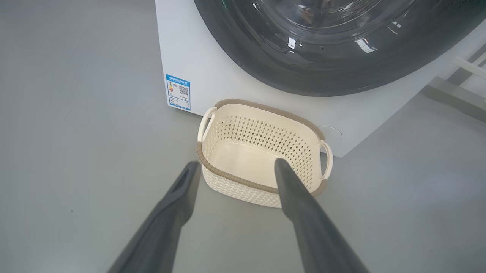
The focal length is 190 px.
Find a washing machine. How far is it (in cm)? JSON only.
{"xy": [331, 60], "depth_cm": 32.7}
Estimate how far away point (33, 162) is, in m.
0.38
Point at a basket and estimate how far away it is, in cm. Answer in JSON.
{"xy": [253, 134], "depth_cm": 51.5}
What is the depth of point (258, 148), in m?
0.54
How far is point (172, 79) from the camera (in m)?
0.46
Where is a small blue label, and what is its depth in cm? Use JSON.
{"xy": [177, 85], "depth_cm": 47.3}
